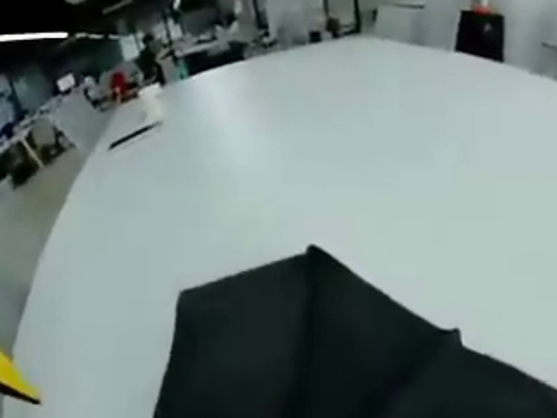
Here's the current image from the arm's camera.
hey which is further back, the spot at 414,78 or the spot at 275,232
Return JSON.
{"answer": "spot at 414,78"}
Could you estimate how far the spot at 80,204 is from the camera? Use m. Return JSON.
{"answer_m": 0.584}
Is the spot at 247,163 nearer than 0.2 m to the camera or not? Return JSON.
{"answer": false}
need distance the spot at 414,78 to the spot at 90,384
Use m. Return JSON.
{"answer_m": 0.851}
